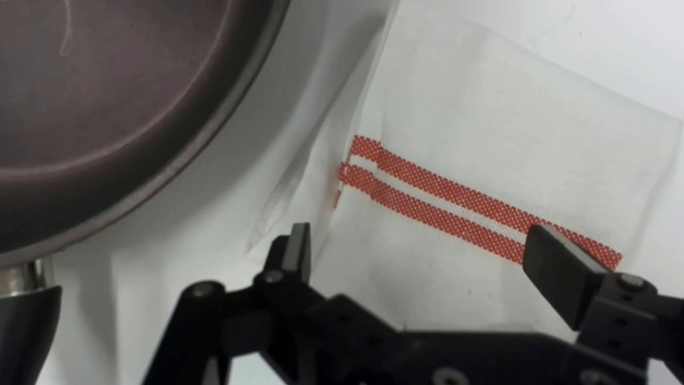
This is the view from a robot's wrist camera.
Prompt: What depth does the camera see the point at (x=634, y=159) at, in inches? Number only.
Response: 8.1

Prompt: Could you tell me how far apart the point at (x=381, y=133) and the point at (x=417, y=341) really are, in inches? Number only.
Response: 5.4

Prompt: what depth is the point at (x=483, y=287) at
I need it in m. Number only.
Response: 0.207

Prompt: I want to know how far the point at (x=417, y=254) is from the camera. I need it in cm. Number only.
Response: 20.6

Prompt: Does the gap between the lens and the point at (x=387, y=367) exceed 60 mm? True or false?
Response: true

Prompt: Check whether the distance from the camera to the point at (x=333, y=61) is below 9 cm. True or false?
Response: false

